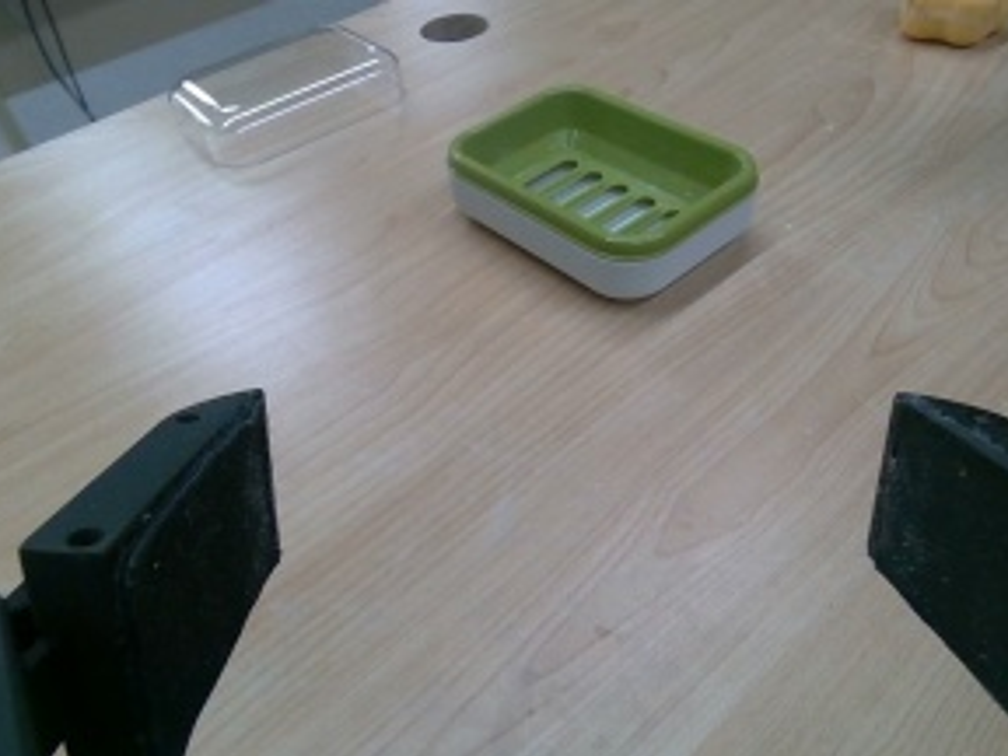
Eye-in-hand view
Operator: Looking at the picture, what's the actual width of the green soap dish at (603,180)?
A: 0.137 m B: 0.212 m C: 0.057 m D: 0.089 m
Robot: A
